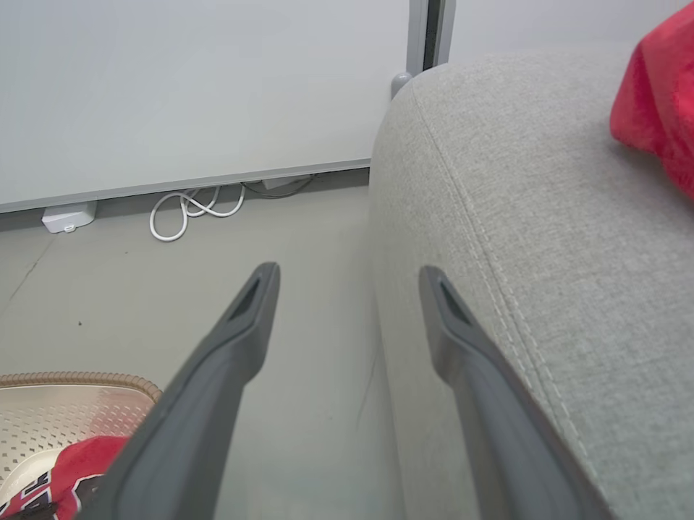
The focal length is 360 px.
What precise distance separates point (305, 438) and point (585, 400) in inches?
15.06

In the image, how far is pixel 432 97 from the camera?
11.85 inches

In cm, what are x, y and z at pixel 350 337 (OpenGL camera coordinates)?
(0.4, -11.5, -52.6)

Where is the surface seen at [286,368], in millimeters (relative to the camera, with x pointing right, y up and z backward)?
(-86, -153, -498)

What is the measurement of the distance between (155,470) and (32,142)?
0.805m

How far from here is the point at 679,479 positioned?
0.097 metres

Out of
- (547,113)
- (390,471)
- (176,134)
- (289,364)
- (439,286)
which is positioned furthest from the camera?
(176,134)

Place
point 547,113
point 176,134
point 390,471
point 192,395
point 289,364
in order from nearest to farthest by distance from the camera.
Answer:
point 192,395, point 547,113, point 390,471, point 289,364, point 176,134

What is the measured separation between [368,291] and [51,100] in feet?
2.008

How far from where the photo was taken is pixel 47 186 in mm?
674

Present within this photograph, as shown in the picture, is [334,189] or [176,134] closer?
[176,134]

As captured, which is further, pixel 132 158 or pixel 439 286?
pixel 132 158

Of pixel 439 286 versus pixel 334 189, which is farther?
pixel 334 189

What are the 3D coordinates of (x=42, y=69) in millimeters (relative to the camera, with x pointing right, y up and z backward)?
(-477, 298, -528)

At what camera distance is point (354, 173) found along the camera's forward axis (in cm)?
82.0

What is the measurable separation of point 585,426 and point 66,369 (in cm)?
64.7

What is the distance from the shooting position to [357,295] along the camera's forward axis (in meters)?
0.578

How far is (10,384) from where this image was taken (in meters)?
0.338

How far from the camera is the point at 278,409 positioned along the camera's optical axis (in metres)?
0.459

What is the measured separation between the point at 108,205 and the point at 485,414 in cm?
93.5

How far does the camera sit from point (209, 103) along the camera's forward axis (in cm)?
60.0

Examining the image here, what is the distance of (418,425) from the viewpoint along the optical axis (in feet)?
0.702

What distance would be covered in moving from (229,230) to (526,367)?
2.148 feet
